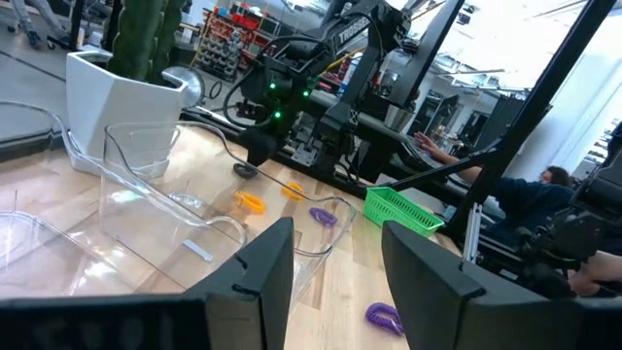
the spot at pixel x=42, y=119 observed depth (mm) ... 374
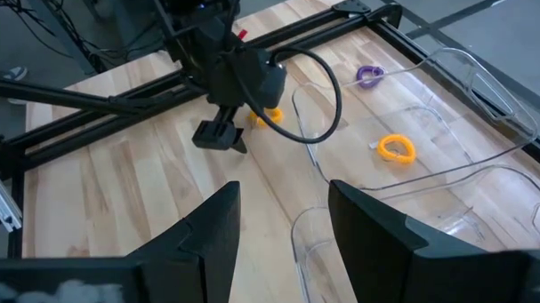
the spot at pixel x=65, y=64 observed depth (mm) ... 1983
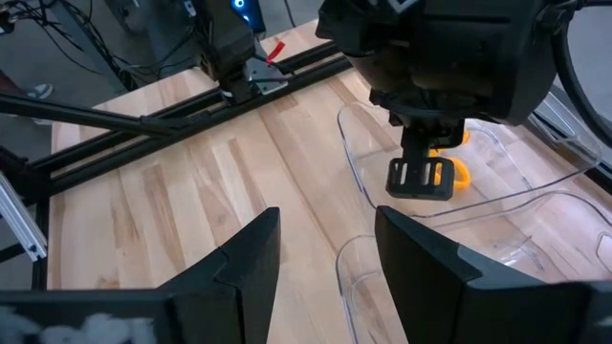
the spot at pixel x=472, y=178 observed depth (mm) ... 438
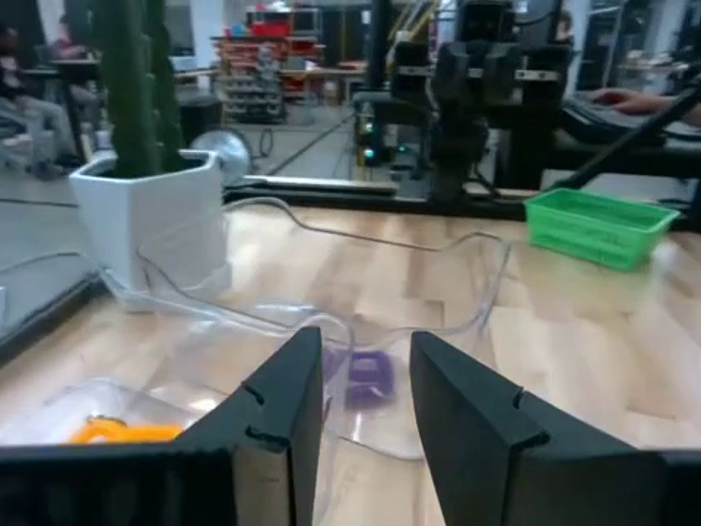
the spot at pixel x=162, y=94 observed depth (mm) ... 430
